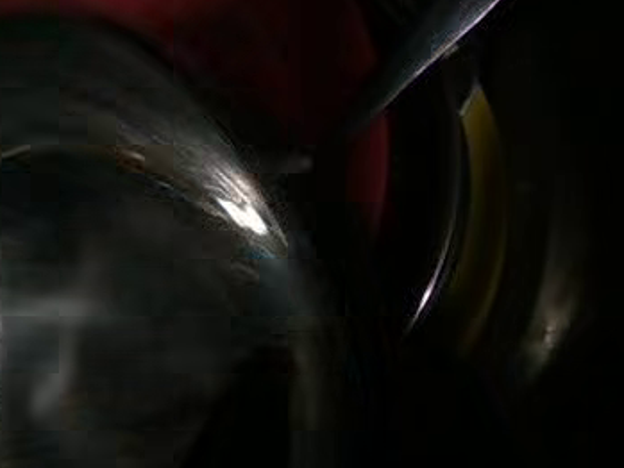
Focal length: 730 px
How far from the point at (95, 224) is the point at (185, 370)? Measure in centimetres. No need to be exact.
About 3 centimetres.
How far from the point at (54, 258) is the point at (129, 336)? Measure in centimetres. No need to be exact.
About 2 centimetres.
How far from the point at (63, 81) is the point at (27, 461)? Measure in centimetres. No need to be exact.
About 8 centimetres.
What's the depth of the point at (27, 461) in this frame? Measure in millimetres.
Around 144 millimetres.
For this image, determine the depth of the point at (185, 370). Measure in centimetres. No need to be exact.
Looks like 13 centimetres.
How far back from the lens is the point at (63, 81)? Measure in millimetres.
Estimated at 130 millimetres.
